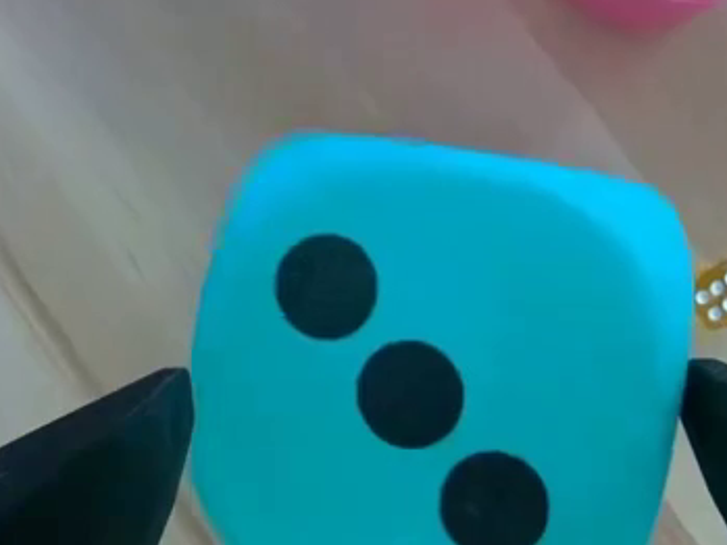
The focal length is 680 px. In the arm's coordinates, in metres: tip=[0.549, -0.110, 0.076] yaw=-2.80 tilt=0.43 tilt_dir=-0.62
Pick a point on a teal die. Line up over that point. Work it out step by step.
Teal die: at (444, 315)
Spot straight below the gripper: (451, 401)
Gap right in the image ≈ 0.000 m
Gap up in the image ≈ 0.014 m
Image right, in the arm's axes = (cos(yaw), sin(yaw)) = (cos(-2.80), sin(-2.80)) = (-0.942, -0.335)
Image up, in the arm's axes = (-sin(yaw), cos(yaw)) = (0.335, -0.942)
Move = gap right * image right + gap up * image up = 0.000 * (-0.942, -0.335) + 0.014 * (0.335, -0.942) = (0.005, -0.013) m
Goal = tip + move = (0.549, -0.110) + (0.005, -0.013) = (0.554, -0.123) m
Distance to move = sqrt(0.005^2 + (-0.013)^2) = 0.014 m
Lined up already (within 0.02 m)? 0.014 < 0.02, so yes
